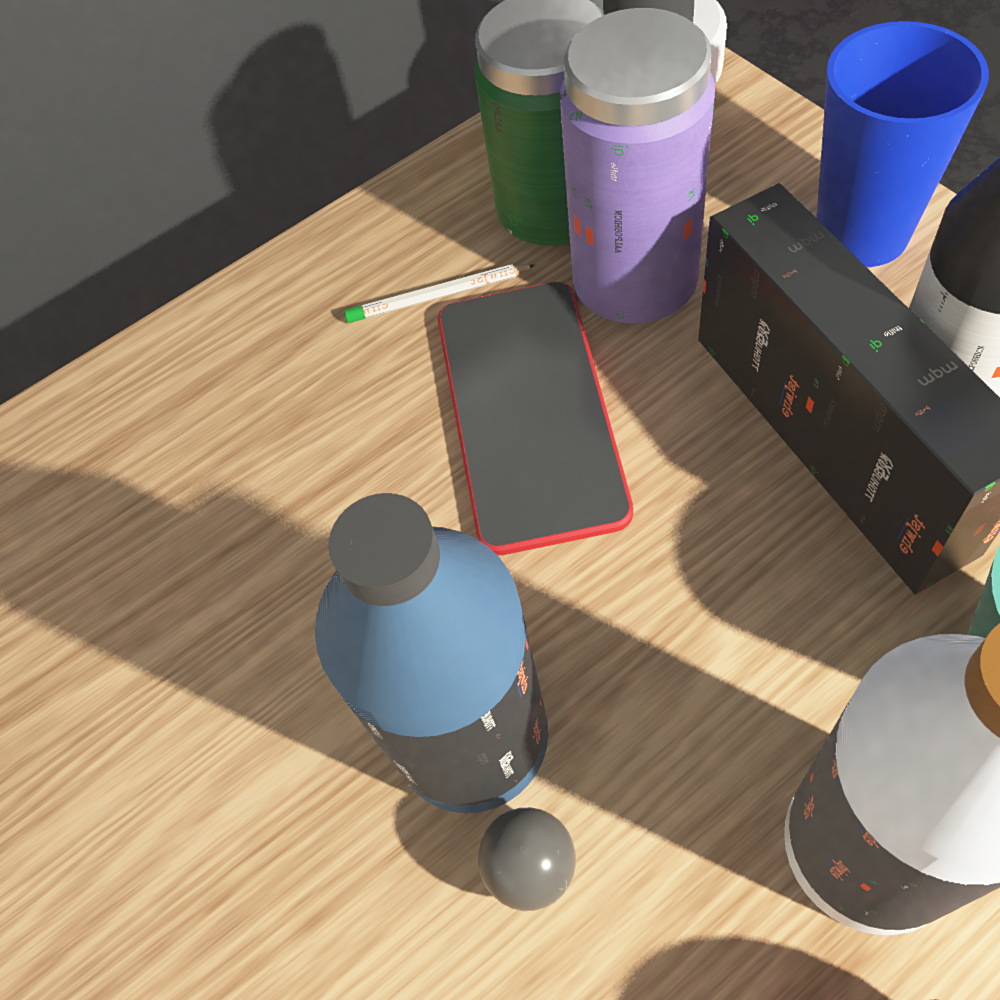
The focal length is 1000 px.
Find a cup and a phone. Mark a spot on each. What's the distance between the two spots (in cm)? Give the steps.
Cup: pixel (888, 152), depth ≈ 47.2 cm
Phone: pixel (532, 420), depth ≈ 51.5 cm
Gap in the image plane ≈ 20.7 cm
Depth gap = 51.5 - 47.2 = 4.3 cm
Straight-line distance = √(gap in the image plane² + depth gap²) = √(20.7² + 4.3²) = 21.1 cm
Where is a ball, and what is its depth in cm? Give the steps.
Position in the image: (527, 859)
Edges: (527, 807), (527, 910)
Size in pixels = 910 - 807 = 103 px
Real size ≈ 3.8 cm
Depth = focal length · real size / size in pixels = 1000 · 3.8 / 103 = 36.9 cm
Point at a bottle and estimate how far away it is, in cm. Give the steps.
Position in the image: (432, 654)
Edges: (328, 676), (526, 630)
Size in pixels = √((526 - 328)² + (676 - 630)²) = 203 px
Real size ≈ 6.6 cm
Depth = focal length · real size / size in pixels = 1000 · 6.6 / 203 = 32.5 cm
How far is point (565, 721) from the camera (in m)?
0.443
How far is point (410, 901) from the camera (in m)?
0.413
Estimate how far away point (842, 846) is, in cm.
32.4
